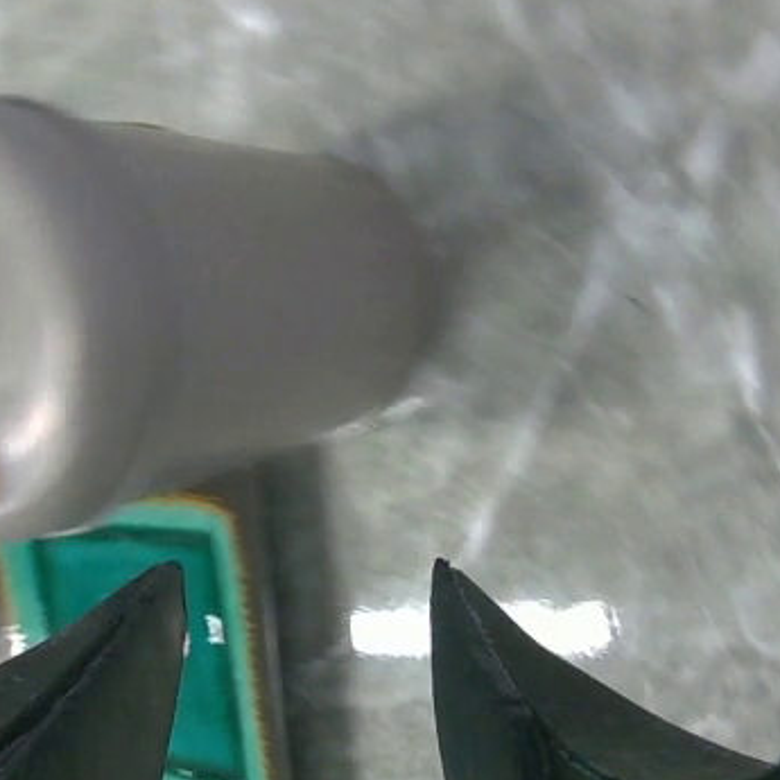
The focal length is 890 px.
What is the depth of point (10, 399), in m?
0.197
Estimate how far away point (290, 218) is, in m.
0.249
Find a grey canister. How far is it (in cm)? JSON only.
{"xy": [150, 308], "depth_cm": 19.7}
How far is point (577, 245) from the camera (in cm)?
28.7
